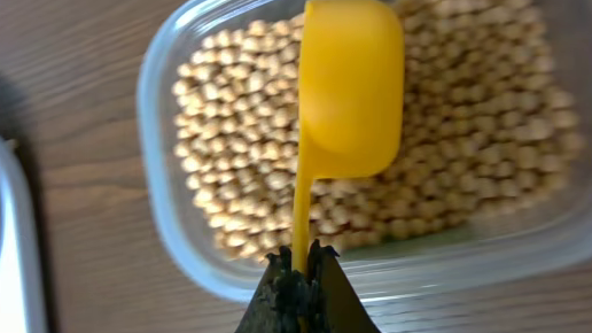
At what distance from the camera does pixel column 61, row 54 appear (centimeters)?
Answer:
Close to 25.4 cm.
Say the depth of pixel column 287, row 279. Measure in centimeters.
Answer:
Roughly 8.6 cm.
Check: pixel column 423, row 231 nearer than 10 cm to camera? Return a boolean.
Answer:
False
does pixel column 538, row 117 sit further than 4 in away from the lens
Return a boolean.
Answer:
True
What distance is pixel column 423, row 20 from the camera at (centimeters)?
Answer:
Roughly 14.3 cm from the viewpoint.
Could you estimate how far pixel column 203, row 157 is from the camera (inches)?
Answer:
I'd say 5.8 in.
